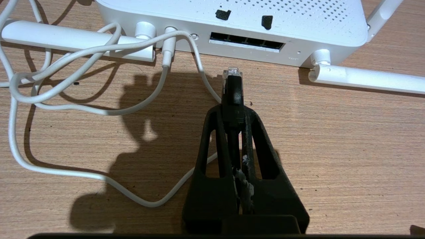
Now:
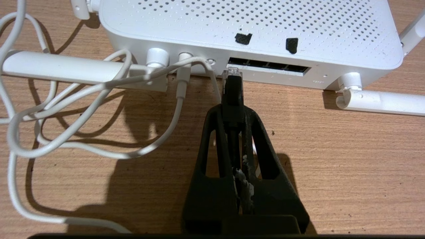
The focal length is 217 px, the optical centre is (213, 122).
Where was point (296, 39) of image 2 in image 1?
[271, 16]
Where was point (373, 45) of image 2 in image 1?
[340, 24]
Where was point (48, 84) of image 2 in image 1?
[43, 54]
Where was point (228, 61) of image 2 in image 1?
[210, 37]
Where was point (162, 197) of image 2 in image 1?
[149, 156]
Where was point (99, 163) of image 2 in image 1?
[91, 126]
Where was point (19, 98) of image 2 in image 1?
[15, 66]
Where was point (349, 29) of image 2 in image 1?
[320, 9]
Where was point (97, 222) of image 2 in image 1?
[90, 175]
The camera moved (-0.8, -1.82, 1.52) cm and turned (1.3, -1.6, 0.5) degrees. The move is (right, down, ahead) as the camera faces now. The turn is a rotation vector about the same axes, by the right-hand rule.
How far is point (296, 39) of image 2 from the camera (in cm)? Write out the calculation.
Same point in image 1: (271, 16)
Lens distortion: small
Without the rotation = (271, 16) rotated by (-1.3, 1.6, -0.5) degrees = (276, 21)
Disparity in x = 276 − 296 = -20 px
Pixels from centre = 276 − 213 = 63 px
Depth = (focal length × move right − pixels from centre × move ahead) / disparity = (217 × (-0.8) − 63 × 1.52) / (-20) = (-173.6 − 95.76) / (-20) = -269.36 / (-20) = 13.5 cm
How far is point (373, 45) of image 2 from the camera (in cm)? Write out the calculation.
Same point in image 1: (340, 24)
Lens distortion: small
Without the rotation = (340, 24) rotated by (-1.3, 1.6, -0.5) degrees = (346, 27)
Disparity in x = 346 − 373 = -27 px
Pixels from centre = 346 − 213 = 133 px
Depth = (focal length × move right − pixels from centre × move ahead) / disparity = (217 × (-0.8) − 133 × 1.52) / (-27) = (-173.6 − 202.16) / (-27) = -375.76 / (-27) = 13.9 cm
